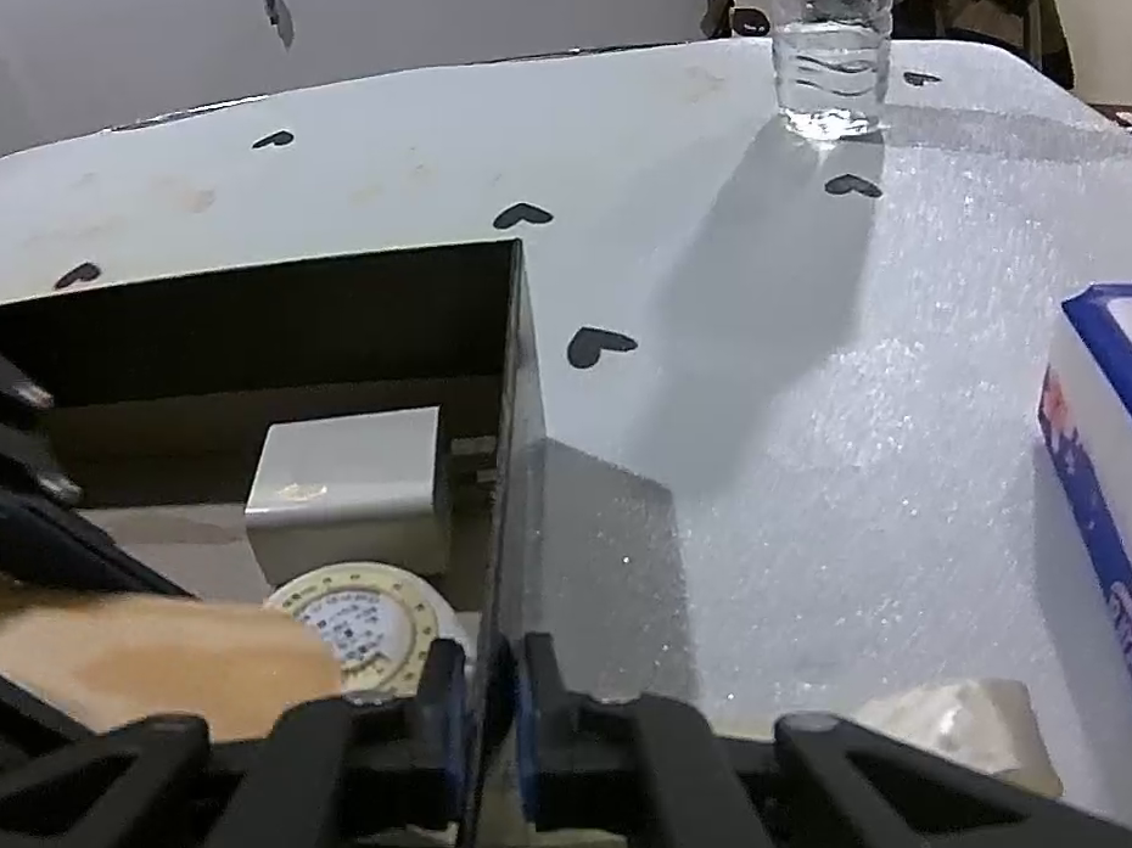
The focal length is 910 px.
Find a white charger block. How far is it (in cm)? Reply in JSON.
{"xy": [358, 488], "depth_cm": 23.3}
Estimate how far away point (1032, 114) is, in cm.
45.3
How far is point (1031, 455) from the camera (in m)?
0.247
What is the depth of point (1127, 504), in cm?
18.6
